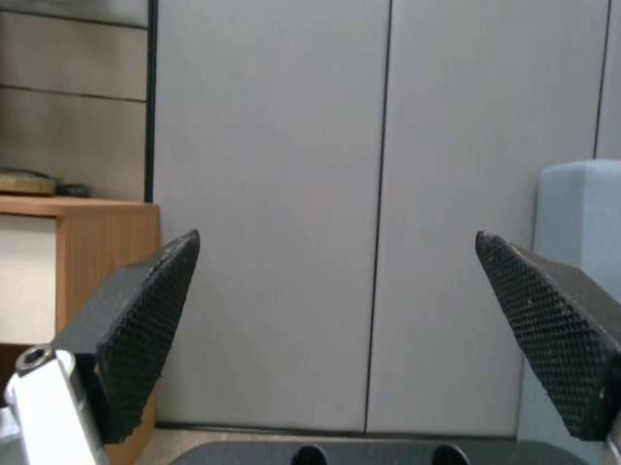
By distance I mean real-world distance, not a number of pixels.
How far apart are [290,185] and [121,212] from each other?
1.183ft

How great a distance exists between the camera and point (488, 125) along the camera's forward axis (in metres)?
0.772

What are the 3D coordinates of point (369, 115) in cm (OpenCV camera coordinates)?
(14.5, -20.8, 76.6)

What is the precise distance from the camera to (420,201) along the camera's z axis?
30.96 inches

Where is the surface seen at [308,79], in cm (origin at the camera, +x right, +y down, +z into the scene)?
(-0.1, -27.0, 75.6)

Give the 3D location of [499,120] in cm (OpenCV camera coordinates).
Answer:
(46.9, -20.1, 77.1)

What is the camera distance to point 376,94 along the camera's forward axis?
2.501 ft

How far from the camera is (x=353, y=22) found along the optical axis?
74.6 centimetres

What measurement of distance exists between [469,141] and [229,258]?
634mm

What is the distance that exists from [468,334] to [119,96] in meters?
0.969

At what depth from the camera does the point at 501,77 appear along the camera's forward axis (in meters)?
0.762

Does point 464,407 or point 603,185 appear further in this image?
point 464,407

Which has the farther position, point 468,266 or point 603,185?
point 468,266

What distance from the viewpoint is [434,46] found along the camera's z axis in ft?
2.472

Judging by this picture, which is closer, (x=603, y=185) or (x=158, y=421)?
(x=603, y=185)

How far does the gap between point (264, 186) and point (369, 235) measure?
0.904ft

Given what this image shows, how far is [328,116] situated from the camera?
2.508 feet

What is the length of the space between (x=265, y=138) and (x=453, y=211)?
486 millimetres

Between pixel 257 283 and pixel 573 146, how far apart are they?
2.726 feet

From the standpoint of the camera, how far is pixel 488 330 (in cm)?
81.7

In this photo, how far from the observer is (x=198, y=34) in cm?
74.1
